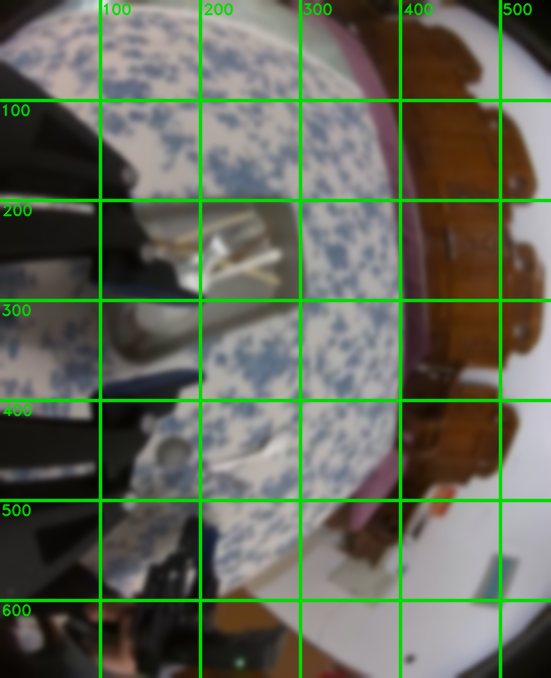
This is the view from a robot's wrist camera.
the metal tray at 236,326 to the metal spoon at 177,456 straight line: 16.5 centimetres.
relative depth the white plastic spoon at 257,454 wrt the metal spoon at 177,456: 6.4 centimetres.
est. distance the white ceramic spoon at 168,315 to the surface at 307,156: 32.2 centimetres.
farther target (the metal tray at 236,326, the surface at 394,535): The surface at 394,535.
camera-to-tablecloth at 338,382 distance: 44.4 centimetres.
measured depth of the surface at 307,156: 33.0 centimetres.
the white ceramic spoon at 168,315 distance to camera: 21.9 centimetres.
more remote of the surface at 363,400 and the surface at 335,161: The surface at 363,400.
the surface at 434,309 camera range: 103.6 centimetres.
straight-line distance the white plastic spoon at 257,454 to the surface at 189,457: 9.8 centimetres.
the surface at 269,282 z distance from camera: 30.9 centimetres.
